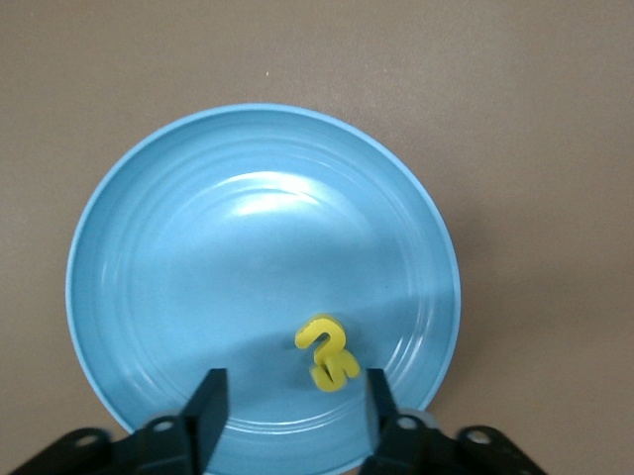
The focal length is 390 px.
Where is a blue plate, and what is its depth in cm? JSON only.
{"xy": [254, 218], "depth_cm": 20.5}
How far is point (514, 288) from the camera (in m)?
0.212
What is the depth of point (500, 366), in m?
0.218
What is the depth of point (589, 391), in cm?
21.9
